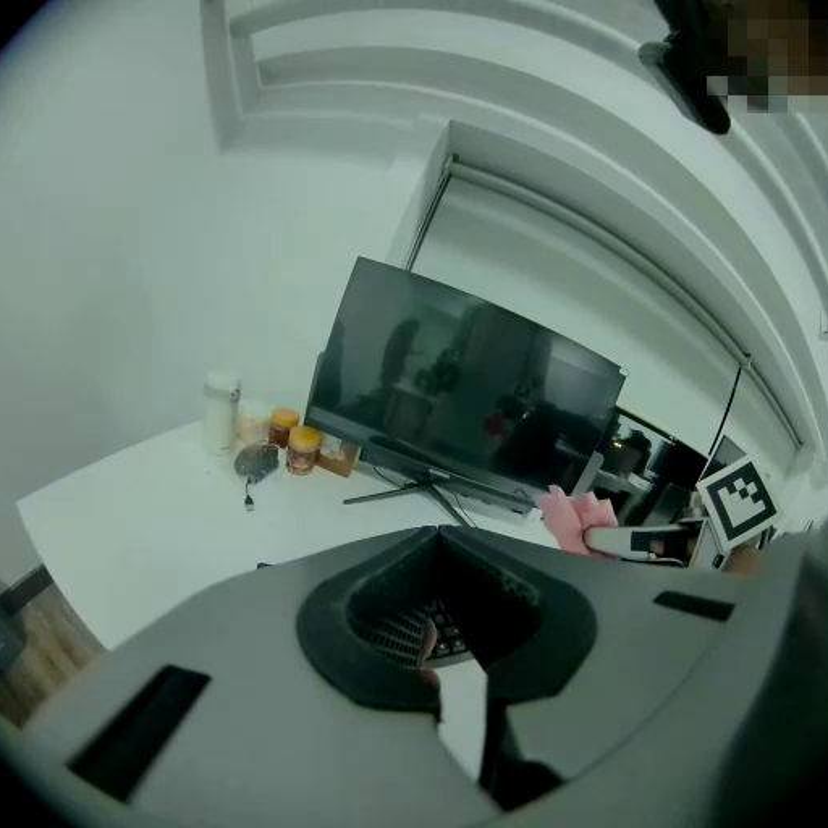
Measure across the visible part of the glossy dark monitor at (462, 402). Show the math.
Actual size ≈ 34.9 cm
Endpoints: (437, 469), (498, 306)
Size in the image = √((498 - 437)² + (469 - 306)²) = 174 px
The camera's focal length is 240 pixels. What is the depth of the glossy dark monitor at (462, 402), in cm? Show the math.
Depth = focal length · actual size / size in the image = 240 · 34.9 / 174 = 48.1 cm
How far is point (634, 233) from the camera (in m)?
0.641
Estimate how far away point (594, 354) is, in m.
0.450
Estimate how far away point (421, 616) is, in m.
0.087
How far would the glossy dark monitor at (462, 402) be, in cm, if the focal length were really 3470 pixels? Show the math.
Depth = focal length · actual size / size in the image = 3470 · 34.9 / 174 = 696.0 cm
